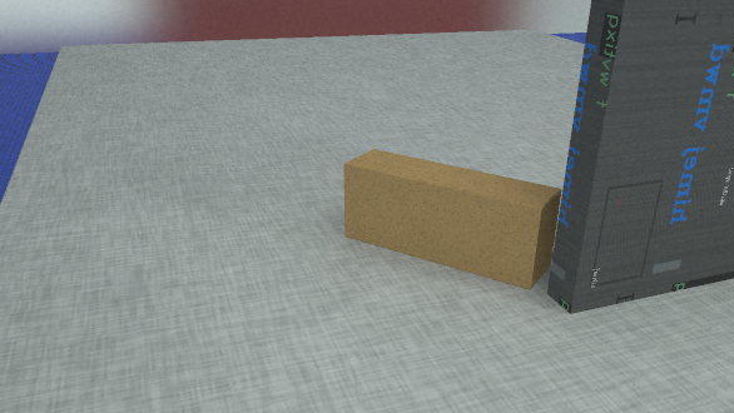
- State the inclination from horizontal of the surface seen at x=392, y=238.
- 90°
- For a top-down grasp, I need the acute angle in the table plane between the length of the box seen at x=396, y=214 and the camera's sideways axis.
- 33°
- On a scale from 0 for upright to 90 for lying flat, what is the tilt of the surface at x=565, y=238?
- 0°
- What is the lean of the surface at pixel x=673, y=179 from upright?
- 0°
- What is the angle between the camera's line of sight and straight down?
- 67°
